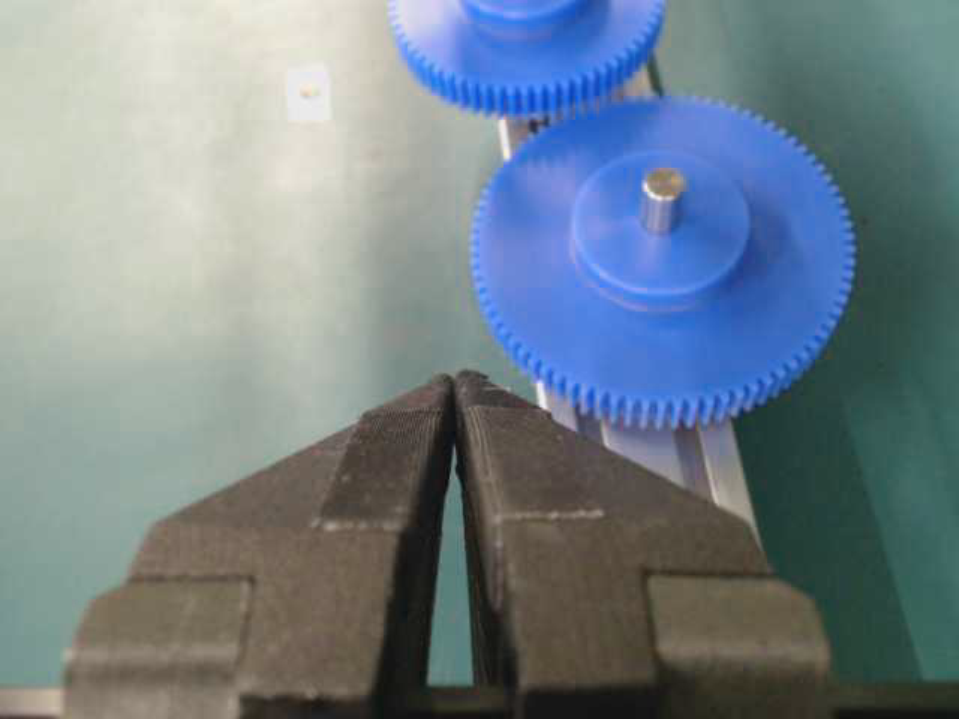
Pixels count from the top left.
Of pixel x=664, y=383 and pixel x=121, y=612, pixel x=664, y=383 is lower.
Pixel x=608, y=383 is 49 millimeters above the tabletop.
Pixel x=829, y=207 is 51 millimeters above the tabletop.
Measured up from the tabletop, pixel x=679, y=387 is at 49 millimeters.
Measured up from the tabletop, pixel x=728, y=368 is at 49 millimeters.
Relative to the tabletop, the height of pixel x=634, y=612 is 246 millimeters.
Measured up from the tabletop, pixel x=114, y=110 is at 0 millimeters.
